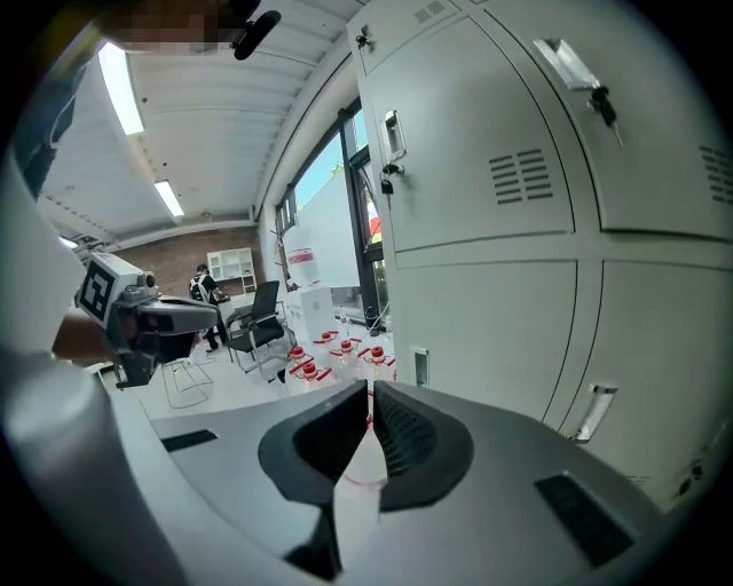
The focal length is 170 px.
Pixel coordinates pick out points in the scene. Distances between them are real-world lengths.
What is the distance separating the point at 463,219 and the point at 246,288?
5.120 metres

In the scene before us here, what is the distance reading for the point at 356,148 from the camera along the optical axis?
145.0cm

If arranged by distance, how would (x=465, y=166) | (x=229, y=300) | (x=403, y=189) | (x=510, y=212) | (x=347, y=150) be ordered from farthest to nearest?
(x=229, y=300) → (x=347, y=150) → (x=403, y=189) → (x=465, y=166) → (x=510, y=212)

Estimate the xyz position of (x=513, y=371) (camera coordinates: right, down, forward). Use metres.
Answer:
(0.222, 0.117, 0.205)

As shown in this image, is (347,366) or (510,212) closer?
(510,212)

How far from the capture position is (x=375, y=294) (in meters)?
1.678

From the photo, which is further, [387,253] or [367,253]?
[367,253]

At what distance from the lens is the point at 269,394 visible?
1.393m

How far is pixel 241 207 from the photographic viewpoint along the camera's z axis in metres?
3.696

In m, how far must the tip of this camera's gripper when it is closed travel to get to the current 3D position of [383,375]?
0.774

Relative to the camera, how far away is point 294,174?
8.200ft

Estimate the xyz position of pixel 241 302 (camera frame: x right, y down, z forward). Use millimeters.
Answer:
(-3242, 203, 3838)

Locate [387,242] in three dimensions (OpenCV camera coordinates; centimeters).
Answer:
(3.9, -10.6, 33.9)

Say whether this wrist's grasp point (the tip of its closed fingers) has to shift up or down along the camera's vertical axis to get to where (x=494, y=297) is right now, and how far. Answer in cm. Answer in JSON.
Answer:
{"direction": "up", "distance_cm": 5.0}

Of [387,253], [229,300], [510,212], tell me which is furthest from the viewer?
[229,300]

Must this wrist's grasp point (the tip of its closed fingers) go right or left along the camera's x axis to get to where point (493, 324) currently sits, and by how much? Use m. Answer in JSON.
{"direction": "right", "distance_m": 0.192}

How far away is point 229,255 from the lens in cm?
373.3

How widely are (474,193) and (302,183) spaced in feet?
10.486

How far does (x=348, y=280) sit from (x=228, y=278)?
12.456ft

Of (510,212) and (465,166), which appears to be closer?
(510,212)

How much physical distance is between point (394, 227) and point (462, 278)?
159 mm

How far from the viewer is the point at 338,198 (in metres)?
1.841

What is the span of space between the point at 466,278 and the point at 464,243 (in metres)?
0.054

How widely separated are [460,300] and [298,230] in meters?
1.454

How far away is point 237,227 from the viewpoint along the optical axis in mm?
3871

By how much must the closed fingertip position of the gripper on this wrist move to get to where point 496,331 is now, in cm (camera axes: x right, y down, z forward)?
(19.8, 0.1, 11.4)

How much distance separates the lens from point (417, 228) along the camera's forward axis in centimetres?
28.5
